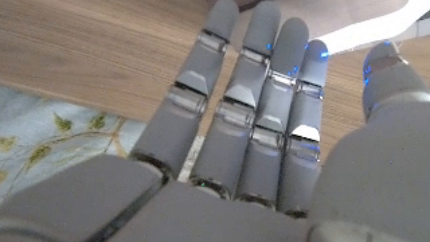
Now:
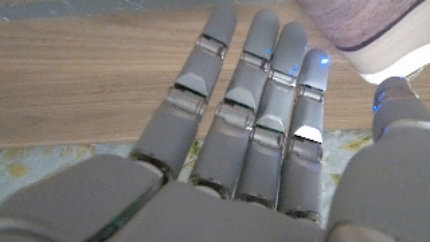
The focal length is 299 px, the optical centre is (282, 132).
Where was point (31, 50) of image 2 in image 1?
out of view
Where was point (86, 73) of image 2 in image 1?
out of view
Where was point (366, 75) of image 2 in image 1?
hidden
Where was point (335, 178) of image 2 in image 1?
hidden
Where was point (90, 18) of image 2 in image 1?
out of view
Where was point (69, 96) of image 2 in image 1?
out of view
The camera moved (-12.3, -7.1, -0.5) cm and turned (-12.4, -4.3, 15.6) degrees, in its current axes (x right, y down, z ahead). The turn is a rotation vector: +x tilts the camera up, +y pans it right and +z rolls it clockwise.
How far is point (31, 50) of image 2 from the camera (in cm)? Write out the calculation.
Match in image 1: out of view, so can't triangulate
Depth: about 30.4 cm
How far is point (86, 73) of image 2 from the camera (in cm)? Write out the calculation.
Match in image 1: out of view, so can't triangulate
Depth: about 33.8 cm
